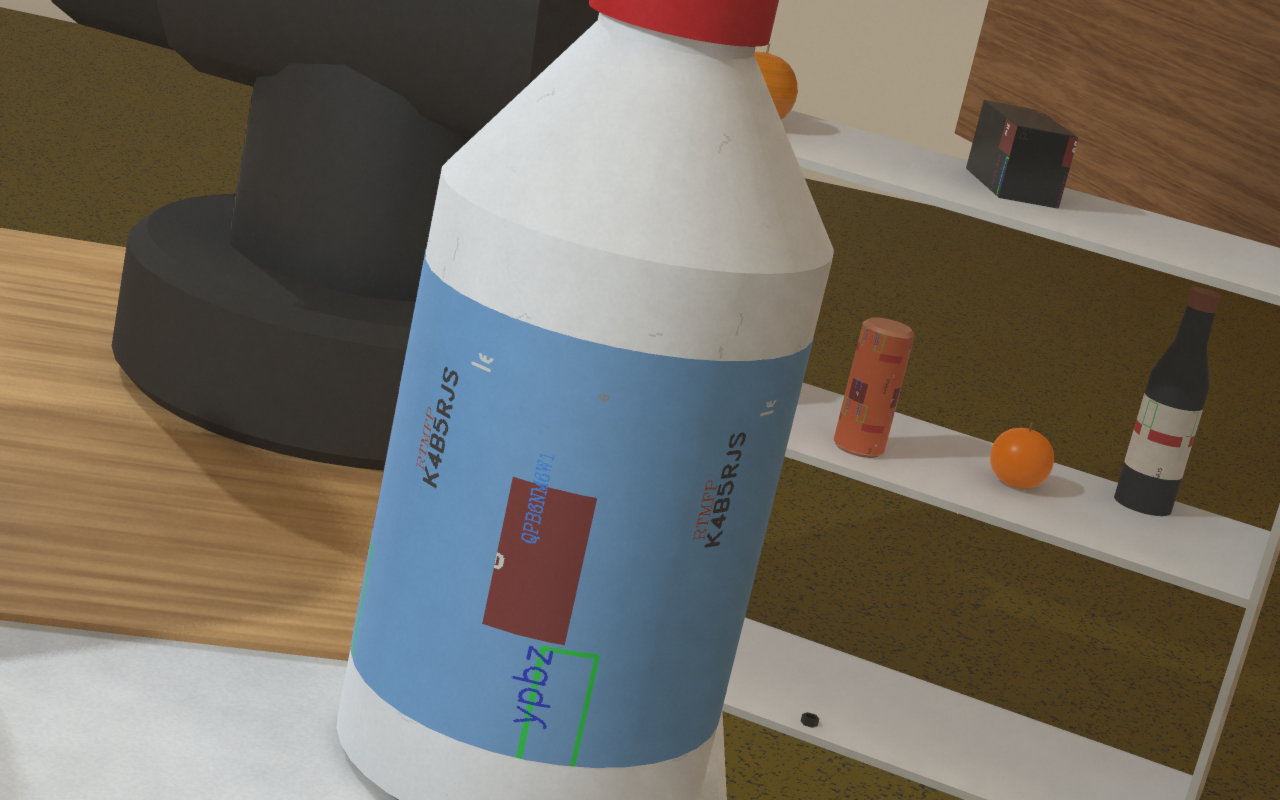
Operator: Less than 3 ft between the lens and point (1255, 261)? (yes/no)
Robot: no
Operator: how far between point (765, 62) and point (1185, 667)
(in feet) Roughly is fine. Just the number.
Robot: 3
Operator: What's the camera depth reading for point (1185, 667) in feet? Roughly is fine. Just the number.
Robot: 9
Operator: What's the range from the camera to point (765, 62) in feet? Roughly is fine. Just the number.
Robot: 8
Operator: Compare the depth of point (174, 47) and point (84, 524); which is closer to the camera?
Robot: point (84, 524)
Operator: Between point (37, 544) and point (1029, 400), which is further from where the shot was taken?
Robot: point (1029, 400)
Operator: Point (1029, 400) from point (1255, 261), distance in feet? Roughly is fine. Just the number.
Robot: 5
